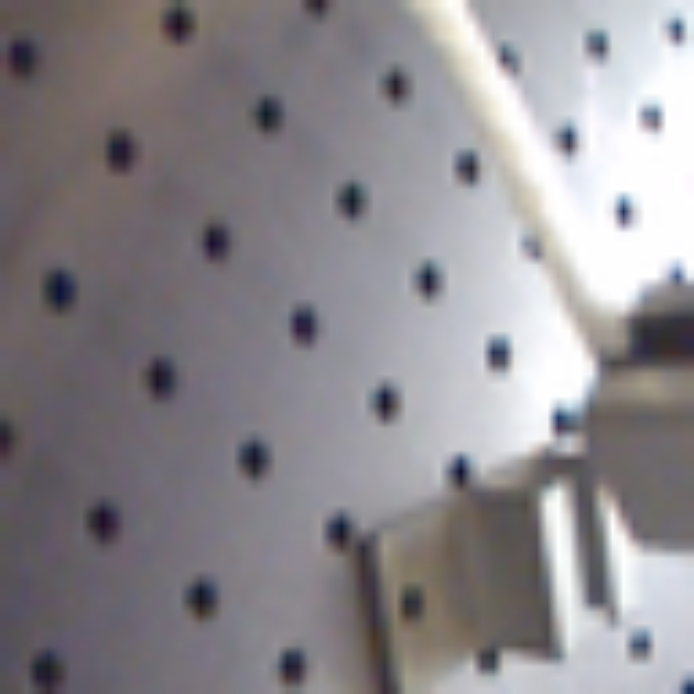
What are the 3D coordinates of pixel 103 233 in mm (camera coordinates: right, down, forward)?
(-47, -17, 218)

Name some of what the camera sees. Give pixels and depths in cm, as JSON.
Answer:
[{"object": "grey clip", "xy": [504, 569], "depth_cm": 25.4}]

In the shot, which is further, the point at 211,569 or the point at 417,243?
the point at 417,243

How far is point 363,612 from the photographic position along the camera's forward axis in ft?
0.814

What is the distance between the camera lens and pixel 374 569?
0.811ft

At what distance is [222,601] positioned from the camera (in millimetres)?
229

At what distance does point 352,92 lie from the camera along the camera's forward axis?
251 millimetres

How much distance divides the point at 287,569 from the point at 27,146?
8.5 centimetres

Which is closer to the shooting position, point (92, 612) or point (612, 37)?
point (92, 612)

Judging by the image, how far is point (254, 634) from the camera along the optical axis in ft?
0.764

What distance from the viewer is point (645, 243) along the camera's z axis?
302 millimetres

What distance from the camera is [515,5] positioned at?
27.8 centimetres

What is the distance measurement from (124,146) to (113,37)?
1.7 centimetres

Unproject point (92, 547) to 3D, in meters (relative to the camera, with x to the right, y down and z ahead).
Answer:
(-0.049, 0.029, 0.214)

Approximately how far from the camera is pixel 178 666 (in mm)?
223

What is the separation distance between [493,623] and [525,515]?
0.026 m

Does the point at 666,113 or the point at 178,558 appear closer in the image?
the point at 178,558

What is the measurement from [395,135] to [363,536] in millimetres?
68
